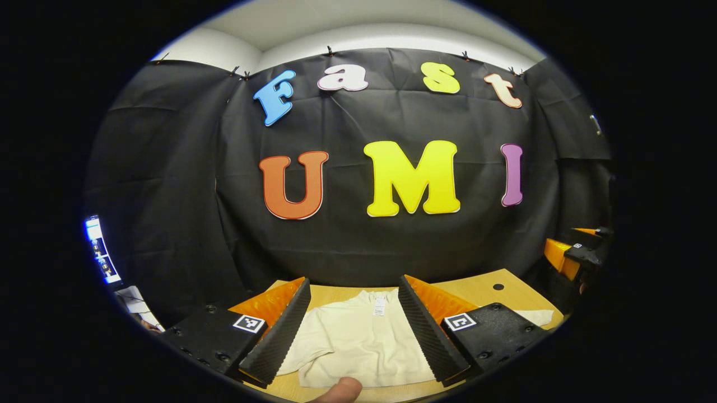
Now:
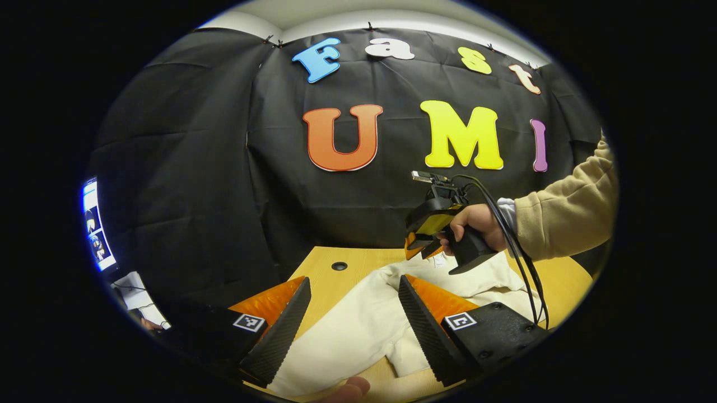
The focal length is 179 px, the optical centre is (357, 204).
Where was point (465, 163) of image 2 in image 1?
[411, 210]
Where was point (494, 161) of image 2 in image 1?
[449, 204]
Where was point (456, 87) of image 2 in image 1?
[411, 119]
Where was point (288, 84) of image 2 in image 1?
[248, 126]
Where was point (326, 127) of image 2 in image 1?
[278, 176]
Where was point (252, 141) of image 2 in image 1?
[220, 187]
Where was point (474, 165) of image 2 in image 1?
[423, 211]
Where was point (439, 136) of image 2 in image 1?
[382, 183]
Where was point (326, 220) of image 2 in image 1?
[283, 260]
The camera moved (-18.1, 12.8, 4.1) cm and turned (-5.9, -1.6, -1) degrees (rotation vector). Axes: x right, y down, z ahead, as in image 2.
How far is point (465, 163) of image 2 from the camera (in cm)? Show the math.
Same point in image 1: (411, 210)
Lens distortion: too large to triangulate
Estimated depth ≈ 53.6 cm
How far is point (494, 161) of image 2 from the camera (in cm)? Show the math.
Same point in image 1: (449, 204)
Lens distortion: too large to triangulate
Estimated depth ≈ 50.8 cm
